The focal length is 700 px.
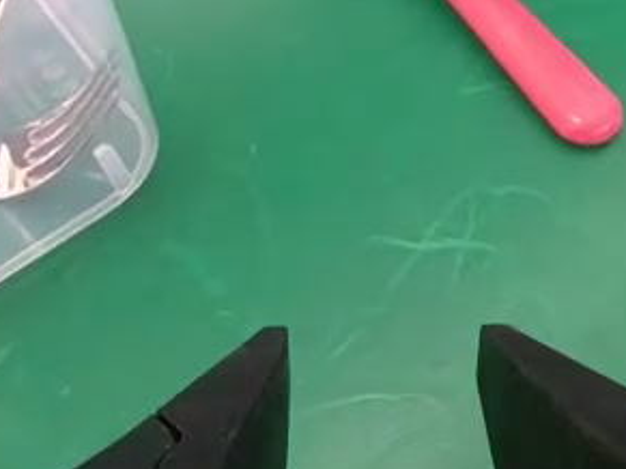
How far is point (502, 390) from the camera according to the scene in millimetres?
95

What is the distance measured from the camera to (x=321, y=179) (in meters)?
0.197

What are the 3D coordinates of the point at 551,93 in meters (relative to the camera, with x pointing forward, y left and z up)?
(0.190, -0.066, 0.039)

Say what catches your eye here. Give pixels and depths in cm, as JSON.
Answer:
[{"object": "red-handled fork", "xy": [513, 35], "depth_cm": 20.0}]

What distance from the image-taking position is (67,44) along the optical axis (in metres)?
0.152

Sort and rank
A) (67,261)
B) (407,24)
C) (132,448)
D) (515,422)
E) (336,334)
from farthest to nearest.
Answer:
(407,24) > (67,261) > (336,334) > (515,422) > (132,448)

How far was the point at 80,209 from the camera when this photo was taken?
0.193 m

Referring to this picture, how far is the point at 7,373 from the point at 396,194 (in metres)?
0.113

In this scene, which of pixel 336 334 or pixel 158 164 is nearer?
pixel 336 334

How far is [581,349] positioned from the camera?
6.41 inches

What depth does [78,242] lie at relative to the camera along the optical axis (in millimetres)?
199

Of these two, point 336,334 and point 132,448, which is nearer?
point 132,448

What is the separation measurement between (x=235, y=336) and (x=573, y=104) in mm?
109

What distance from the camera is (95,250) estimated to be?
19.6cm

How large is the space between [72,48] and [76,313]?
71mm

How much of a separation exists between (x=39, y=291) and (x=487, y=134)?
13.2cm

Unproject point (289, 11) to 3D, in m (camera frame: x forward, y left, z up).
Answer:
(0.233, 0.008, 0.074)

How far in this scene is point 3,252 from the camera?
0.189 m
